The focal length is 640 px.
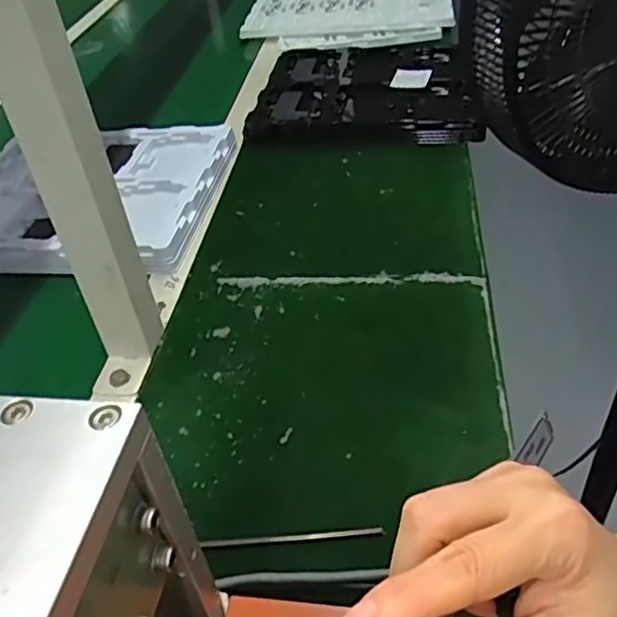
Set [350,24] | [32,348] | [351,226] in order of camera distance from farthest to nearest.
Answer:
1. [350,24]
2. [351,226]
3. [32,348]

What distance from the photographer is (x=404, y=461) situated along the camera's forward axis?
1.526 feet

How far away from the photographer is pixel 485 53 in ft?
1.611

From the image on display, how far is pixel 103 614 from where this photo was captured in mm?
188

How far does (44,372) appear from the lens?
1.847 feet

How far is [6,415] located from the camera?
20.0 centimetres

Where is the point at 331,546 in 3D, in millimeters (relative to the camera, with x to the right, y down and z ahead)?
(15, 153, 412)

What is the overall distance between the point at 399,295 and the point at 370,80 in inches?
18.13

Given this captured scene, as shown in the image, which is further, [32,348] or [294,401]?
[32,348]

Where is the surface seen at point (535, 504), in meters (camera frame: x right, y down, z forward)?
(0.077, 0.066, 0.216)

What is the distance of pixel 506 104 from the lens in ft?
1.692

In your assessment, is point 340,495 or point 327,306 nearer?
point 340,495

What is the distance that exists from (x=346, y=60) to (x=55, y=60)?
2.234 feet

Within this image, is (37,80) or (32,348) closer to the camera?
(37,80)

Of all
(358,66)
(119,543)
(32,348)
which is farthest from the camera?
(358,66)

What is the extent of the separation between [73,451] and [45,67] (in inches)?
11.69

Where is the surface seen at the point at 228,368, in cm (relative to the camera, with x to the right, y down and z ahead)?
(-6.8, 5.1, 54.6)

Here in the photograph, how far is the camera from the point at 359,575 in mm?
385

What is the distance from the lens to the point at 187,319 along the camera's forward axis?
23.44 inches

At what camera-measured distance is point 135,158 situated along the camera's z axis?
79.4 centimetres

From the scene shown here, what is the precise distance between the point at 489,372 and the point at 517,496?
30.2cm

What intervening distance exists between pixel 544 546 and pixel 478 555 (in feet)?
0.074

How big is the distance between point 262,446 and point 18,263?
0.354 meters
